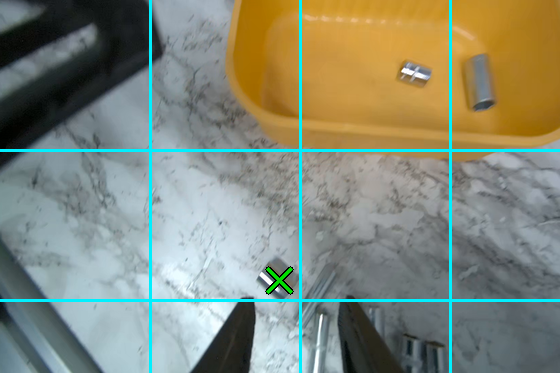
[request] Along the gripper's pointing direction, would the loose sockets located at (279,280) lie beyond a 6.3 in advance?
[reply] No
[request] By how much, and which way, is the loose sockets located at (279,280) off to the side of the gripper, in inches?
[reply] left: 0.6
